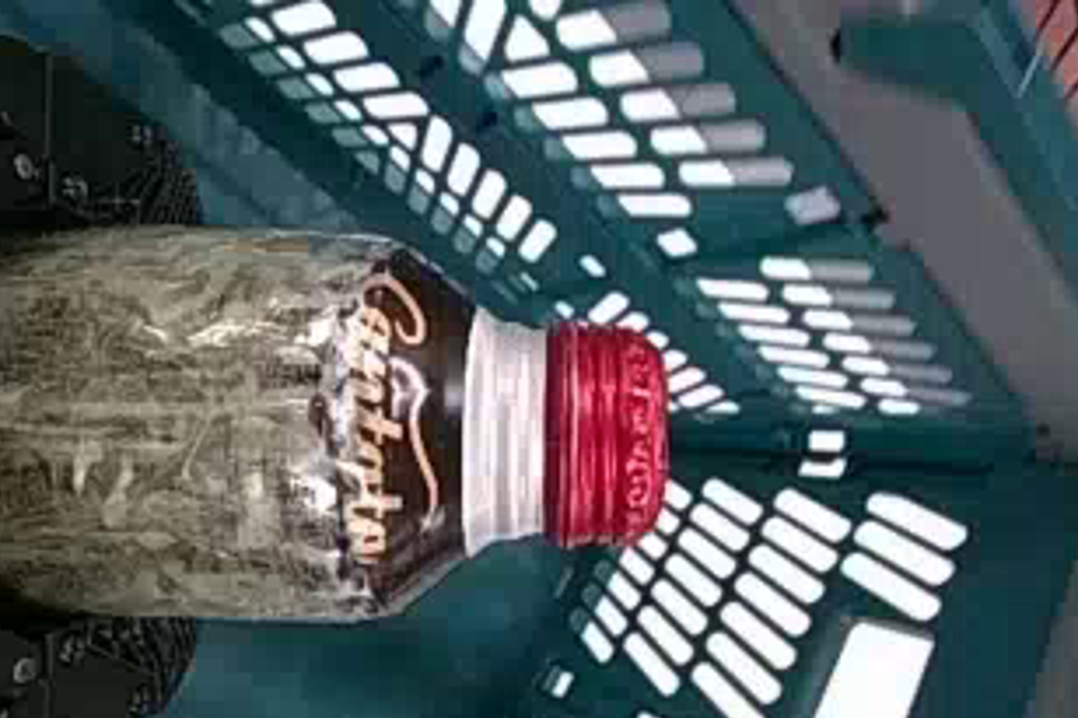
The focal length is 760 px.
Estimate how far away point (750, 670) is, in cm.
29.2
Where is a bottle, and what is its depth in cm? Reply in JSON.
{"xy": [208, 425], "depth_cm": 11.5}
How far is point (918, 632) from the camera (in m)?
0.250
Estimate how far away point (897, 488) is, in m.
0.286
